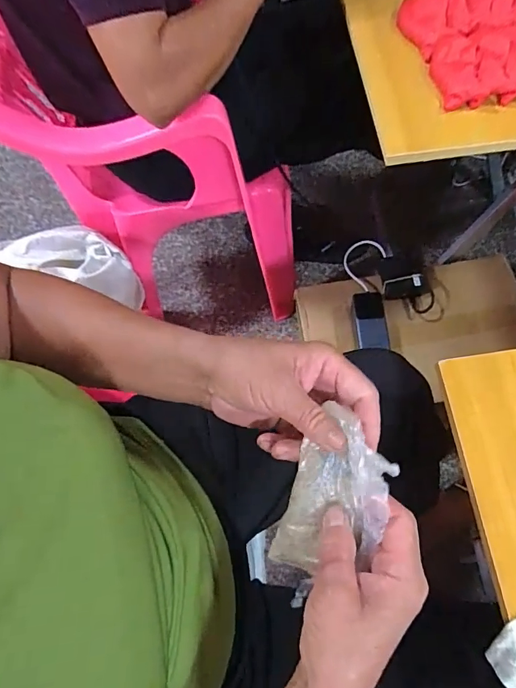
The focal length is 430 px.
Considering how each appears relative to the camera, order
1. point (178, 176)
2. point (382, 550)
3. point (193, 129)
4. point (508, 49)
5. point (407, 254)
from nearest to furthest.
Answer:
point (382, 550)
point (508, 49)
point (193, 129)
point (178, 176)
point (407, 254)

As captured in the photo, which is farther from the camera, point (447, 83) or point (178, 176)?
point (178, 176)

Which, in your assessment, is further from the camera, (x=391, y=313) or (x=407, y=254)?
(x=407, y=254)

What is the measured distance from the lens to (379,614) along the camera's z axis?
8.28 inches

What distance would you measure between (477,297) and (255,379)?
672 millimetres

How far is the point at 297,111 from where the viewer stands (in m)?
0.790

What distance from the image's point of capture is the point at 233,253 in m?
1.189

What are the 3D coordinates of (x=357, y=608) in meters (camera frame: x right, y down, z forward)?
(0.055, 0.145, 0.212)

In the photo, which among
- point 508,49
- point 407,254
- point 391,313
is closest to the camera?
point 508,49

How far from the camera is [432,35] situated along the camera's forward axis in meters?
0.557

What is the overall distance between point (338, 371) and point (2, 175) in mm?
1465

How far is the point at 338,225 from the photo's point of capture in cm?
111.2

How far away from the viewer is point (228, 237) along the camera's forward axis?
119.9cm

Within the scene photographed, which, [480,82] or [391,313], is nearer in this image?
[480,82]

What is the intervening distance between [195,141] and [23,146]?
0.219 metres

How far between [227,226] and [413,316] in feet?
1.944

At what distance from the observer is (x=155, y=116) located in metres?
0.596

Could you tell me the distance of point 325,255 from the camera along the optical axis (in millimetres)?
1111

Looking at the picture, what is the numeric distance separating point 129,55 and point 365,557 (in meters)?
0.566

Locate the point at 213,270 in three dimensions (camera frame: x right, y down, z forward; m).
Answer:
(-0.101, -0.177, 1.180)

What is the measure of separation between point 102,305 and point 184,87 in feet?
1.104

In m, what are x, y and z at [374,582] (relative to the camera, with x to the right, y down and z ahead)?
(0.067, 0.137, 0.223)

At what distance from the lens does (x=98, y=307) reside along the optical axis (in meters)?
0.351
